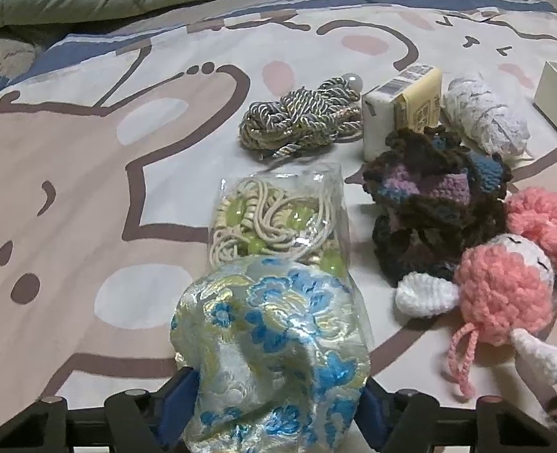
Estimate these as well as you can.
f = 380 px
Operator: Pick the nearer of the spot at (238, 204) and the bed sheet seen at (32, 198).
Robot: That's the spot at (238, 204).
